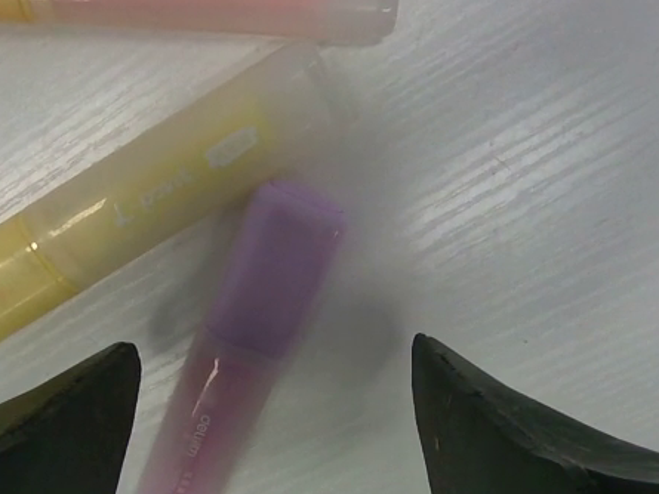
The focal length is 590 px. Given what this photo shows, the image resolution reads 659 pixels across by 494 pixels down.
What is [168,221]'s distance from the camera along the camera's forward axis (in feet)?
0.440

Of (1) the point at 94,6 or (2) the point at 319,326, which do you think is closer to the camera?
(1) the point at 94,6

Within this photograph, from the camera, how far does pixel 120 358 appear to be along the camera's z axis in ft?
0.429

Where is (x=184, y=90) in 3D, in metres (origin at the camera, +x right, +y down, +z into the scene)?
(-0.034, -0.037, 0.138)

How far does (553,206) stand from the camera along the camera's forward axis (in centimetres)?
15.4

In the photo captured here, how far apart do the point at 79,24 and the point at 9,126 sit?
0.032 m

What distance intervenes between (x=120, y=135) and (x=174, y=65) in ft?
0.069

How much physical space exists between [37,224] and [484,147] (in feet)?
0.354

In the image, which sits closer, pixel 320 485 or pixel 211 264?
pixel 211 264

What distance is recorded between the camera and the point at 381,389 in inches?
6.49

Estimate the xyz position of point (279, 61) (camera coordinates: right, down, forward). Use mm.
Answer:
(-11, -41, 130)

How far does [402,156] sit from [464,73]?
0.078 feet

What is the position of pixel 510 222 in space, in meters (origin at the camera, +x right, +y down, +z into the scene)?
(0.046, -0.006, 0.154)

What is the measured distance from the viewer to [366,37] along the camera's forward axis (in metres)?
0.134

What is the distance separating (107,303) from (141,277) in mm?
12

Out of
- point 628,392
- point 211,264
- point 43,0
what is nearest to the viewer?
point 43,0

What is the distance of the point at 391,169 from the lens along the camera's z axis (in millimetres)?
148

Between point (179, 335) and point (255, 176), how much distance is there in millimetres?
50

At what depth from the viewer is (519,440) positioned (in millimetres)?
84

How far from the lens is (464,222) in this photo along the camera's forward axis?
0.502 feet

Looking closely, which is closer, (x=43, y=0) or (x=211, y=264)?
(x=43, y=0)

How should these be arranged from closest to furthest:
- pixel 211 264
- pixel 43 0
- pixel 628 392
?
1. pixel 43 0
2. pixel 211 264
3. pixel 628 392

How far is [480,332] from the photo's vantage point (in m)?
0.162
